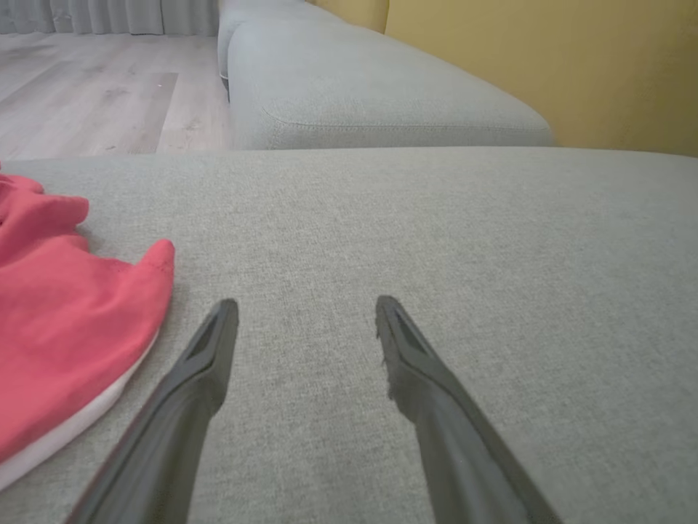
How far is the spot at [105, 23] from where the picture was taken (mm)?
2798 mm

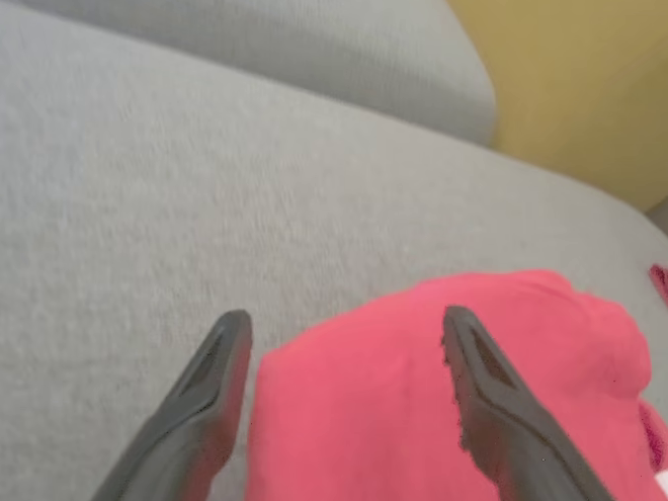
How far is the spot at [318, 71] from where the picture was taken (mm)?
501 mm

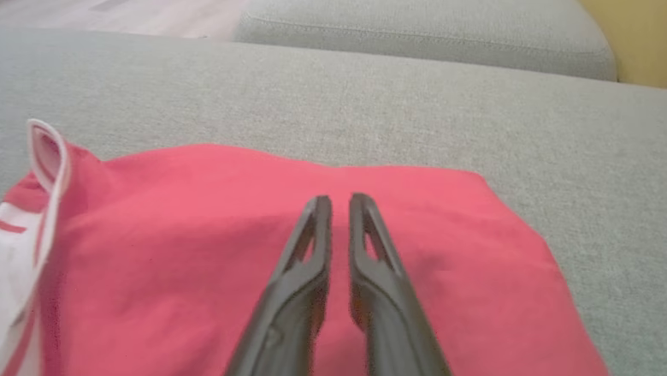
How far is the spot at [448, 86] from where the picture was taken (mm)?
328 mm

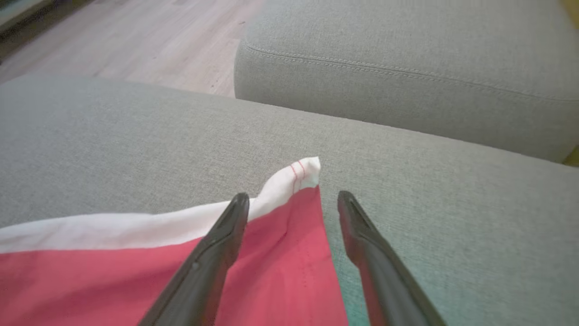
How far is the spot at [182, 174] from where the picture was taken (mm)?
175 mm

